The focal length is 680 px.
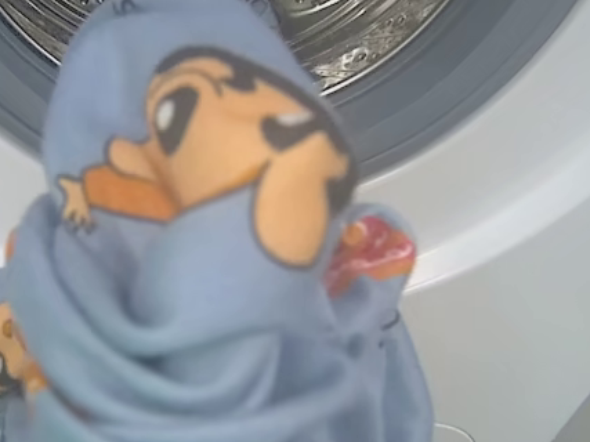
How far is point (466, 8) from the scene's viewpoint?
13.19 inches

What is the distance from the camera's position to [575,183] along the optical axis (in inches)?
14.77

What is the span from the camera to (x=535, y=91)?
0.350 metres

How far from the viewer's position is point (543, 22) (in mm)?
322

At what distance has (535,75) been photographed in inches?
13.54

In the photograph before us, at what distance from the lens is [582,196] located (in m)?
0.377

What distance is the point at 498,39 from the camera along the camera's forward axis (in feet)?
1.069

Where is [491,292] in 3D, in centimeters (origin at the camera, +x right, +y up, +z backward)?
(11.1, -4.1, -41.4)

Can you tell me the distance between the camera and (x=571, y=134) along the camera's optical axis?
14.42 inches

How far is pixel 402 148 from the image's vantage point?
0.358m

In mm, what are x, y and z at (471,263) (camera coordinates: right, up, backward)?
(96, -24, -397)
